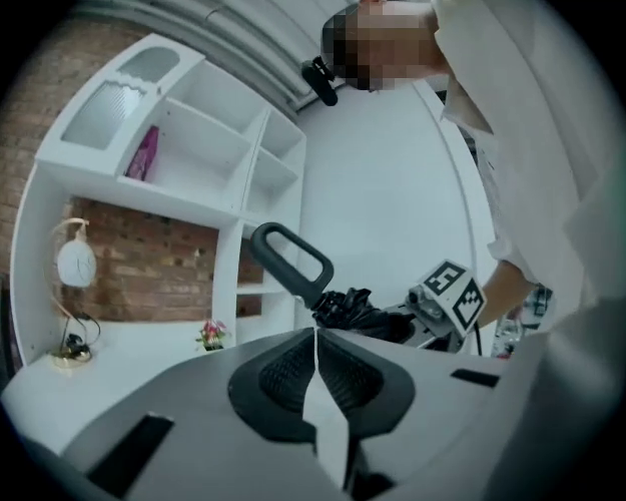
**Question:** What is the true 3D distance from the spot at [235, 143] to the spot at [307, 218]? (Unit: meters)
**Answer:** 0.592 m.

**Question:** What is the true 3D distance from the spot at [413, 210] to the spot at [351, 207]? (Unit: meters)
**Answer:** 0.316 m.

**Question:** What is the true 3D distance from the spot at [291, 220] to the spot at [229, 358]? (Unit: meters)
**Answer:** 0.738 m.

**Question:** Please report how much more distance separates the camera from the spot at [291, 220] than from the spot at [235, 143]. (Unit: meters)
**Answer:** 0.227 m.

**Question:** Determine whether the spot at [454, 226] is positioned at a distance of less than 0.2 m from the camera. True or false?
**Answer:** False.

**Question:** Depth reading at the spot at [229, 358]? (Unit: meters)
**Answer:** 0.066 m.

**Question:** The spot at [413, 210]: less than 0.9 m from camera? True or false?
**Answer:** True.

